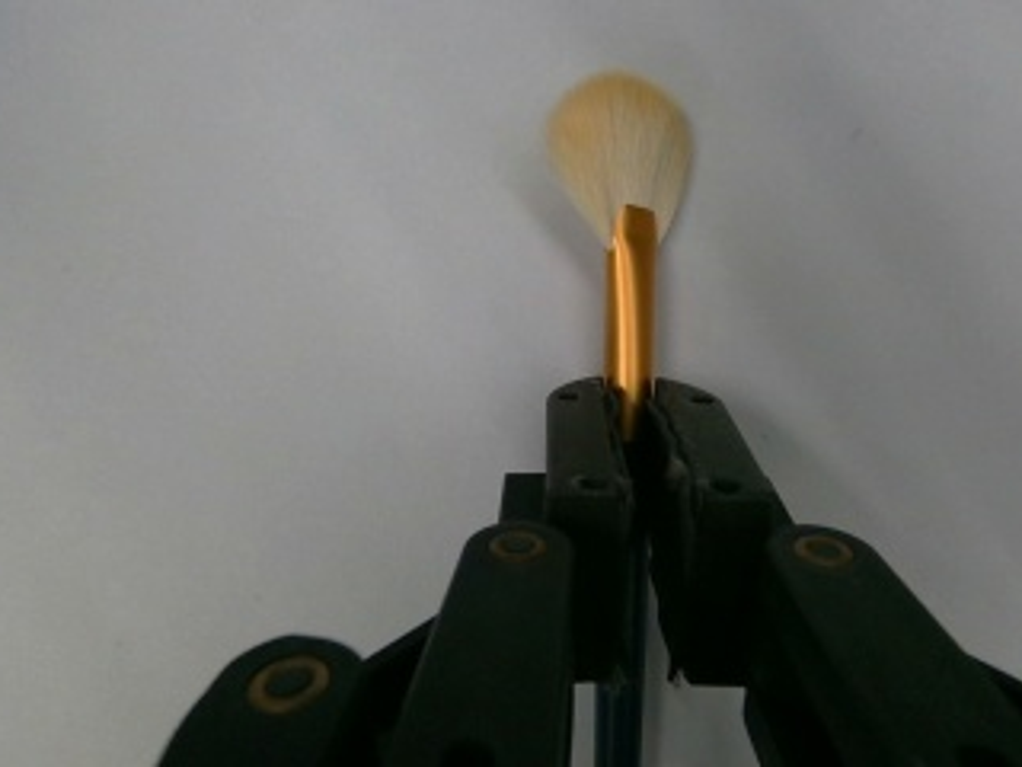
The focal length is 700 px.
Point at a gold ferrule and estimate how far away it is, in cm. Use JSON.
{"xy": [630, 257], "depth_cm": 10.4}
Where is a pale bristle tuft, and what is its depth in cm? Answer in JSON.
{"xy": [617, 135], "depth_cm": 10.2}
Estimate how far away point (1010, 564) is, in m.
0.111
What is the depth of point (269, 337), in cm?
11.6
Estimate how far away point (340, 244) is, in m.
0.116
